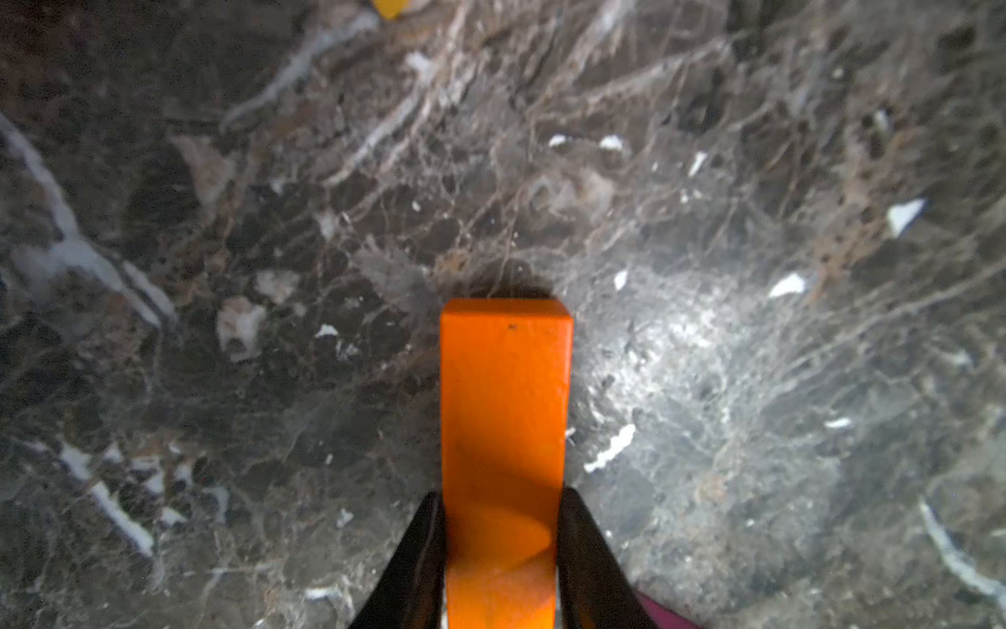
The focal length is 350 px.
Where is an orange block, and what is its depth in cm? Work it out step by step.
Position in the image: (504, 339)
Edge pixels: (442, 463), (563, 463)
Span in pixels = 563 - 442 = 121 px
Physical span ≈ 2.8 cm
Distance from the camera = focal length · physical span / span in pixels = 350 · 2.8 / 121 = 8.1 cm
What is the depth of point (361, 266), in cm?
8.7
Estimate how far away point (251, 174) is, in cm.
8.2
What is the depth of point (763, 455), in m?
0.097
